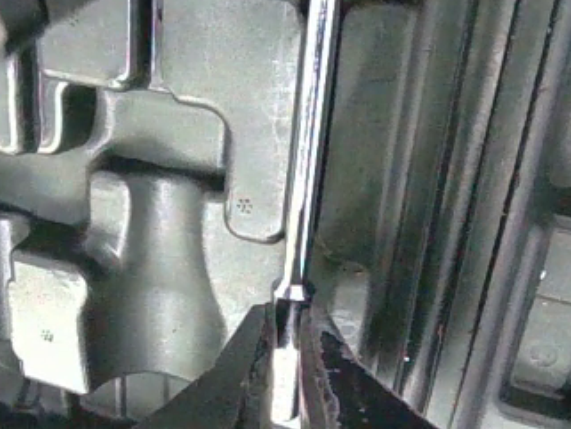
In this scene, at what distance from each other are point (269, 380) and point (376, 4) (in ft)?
0.212

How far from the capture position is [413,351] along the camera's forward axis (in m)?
0.141

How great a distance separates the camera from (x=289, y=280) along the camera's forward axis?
139 millimetres

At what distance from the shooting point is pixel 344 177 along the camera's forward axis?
13.5 cm

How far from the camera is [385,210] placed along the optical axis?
0.133 meters

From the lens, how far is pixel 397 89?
12.3 centimetres

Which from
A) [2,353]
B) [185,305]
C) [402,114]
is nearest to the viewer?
[402,114]

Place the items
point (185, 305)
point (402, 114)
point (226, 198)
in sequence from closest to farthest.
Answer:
point (402, 114), point (226, 198), point (185, 305)

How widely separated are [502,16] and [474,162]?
0.084 ft

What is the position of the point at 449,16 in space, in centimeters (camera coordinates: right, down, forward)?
(2.7, -3.2, 11.4)

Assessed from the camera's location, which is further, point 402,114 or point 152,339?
point 152,339

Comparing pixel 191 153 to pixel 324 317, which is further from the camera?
pixel 191 153

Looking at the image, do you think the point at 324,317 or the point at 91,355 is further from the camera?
the point at 91,355

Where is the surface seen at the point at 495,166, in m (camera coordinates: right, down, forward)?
(0.037, -0.008, 0.123)

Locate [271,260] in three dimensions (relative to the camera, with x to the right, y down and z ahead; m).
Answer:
(-0.003, 0.010, 0.148)

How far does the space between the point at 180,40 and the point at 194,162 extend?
3.1cm

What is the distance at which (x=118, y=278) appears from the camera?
170 mm

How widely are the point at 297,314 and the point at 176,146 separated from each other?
4.8 cm

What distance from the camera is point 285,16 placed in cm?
12.5

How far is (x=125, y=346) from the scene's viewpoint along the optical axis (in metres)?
0.179

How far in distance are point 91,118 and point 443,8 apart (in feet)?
0.278

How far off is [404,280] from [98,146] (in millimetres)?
77

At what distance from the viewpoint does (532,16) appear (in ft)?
0.361
